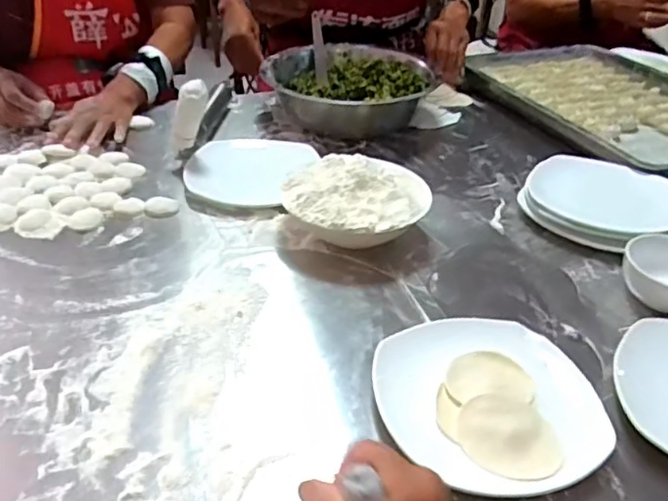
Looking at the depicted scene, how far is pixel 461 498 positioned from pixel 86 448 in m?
0.28

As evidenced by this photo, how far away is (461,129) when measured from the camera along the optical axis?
987 mm

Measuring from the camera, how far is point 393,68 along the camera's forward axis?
980 millimetres

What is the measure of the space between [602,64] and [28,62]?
1.06 meters

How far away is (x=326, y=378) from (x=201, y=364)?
0.365 feet

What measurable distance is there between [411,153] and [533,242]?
0.27 m

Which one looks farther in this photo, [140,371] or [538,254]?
[538,254]

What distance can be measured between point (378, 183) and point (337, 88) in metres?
0.34

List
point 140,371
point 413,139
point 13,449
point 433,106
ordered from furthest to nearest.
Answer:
point 433,106 → point 413,139 → point 140,371 → point 13,449

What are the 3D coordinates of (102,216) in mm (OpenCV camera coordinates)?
(-277, -40, 727)

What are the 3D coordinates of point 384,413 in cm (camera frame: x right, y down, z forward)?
(4.0, 13.1, 48.8)

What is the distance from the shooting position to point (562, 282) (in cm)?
66.3

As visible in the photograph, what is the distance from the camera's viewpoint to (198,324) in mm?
580

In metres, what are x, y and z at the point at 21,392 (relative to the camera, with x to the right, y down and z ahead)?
(-0.262, 0.119, 0.508)

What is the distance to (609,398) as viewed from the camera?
1.697 ft

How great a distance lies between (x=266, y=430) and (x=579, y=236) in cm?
43.0

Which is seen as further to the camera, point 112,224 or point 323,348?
point 112,224

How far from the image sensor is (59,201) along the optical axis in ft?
2.44

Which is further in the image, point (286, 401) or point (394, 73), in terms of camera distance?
point (394, 73)

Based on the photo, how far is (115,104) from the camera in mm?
931

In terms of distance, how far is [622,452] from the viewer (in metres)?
0.47

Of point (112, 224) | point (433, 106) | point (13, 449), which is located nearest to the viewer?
point (13, 449)

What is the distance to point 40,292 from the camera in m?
0.62
